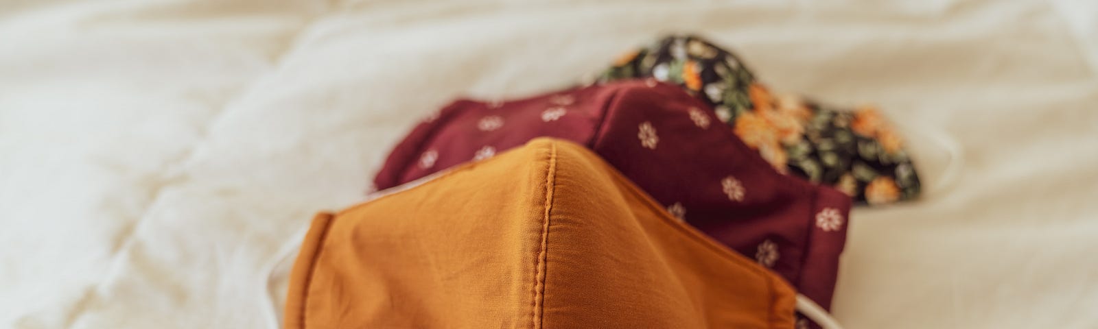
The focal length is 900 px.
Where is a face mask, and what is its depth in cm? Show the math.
Pixel: (656, 166)
Edges: (438, 113), (843, 225)
Size in pixels = √((843 - 438)² + (225 - 113)²) = 420 px
Actual size ≈ 17.2 cm
Depth = focal length × actual size / size in pixels = 900 × 17.2 / 420 = 36.9 cm
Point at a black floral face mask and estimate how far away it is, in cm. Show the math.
Pixel: (783, 122)
Edges: (629, 52), (917, 188)
Size in pixels = √((917 - 629)² + (188 - 52)²) = 318 px
Actual size ≈ 15.2 cm
Depth = focal length × actual size / size in pixels = 900 × 15.2 / 318 = 43.0 cm
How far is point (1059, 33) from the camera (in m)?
0.505
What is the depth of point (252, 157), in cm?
41.7
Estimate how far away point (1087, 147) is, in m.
0.443
